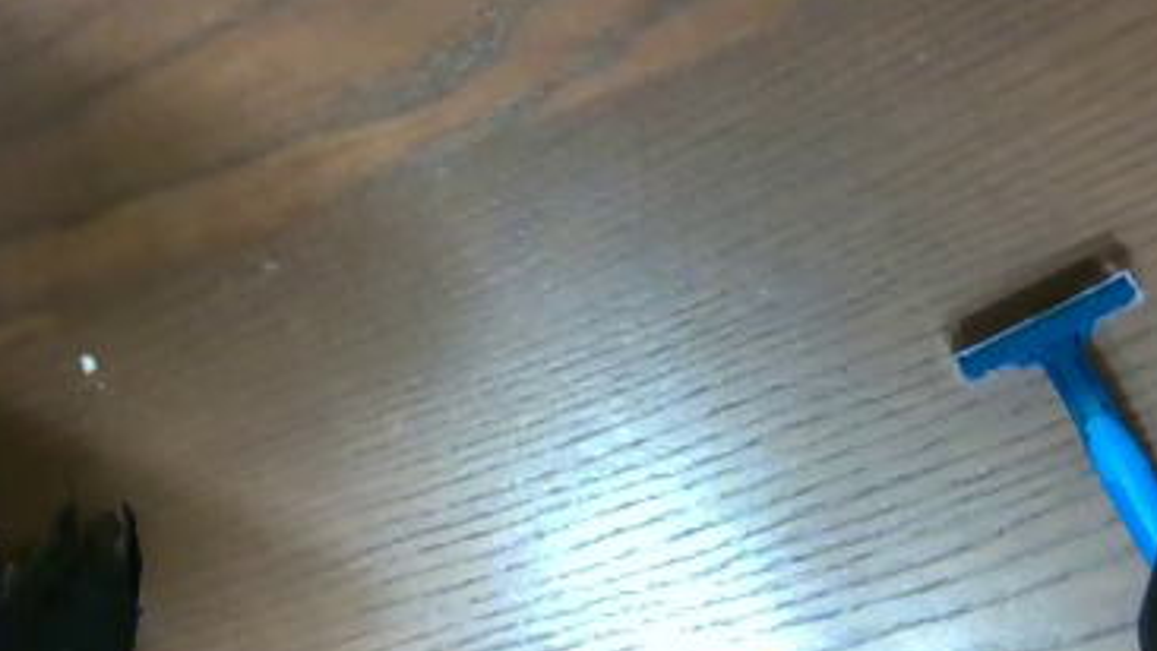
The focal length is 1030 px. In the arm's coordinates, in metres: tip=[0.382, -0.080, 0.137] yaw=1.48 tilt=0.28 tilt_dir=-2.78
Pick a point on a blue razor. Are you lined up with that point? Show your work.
Blue razor: at (1035, 330)
Where the gripper would land: (715, 263)
Gap right in the picture ≈ 0.071 m
Gap up in the picture ≈ -0.012 m
Picture right, in the arm's axes = (cos(yaw), sin(yaw)) = (cos(1.48), sin(1.48)) = (0.091, 0.996)
Picture up, in the arm's axes = (-sin(yaw), cos(yaw)) = (-0.996, 0.091)
Move = gap right × picture right + gap up × picture up = 0.071 × (0.091, 0.996) + (-0.012) × (-0.996, 0.091) = (0.018, 0.070) m
New position = tip + move = (0.382, -0.080) + (0.018, 0.070) = (0.400, -0.010) m
Length of the move = √(0.018² + 0.070²) = 0.072 m
Lined up (within 0.02 m)? 0.072 ≥ 0.02, so no
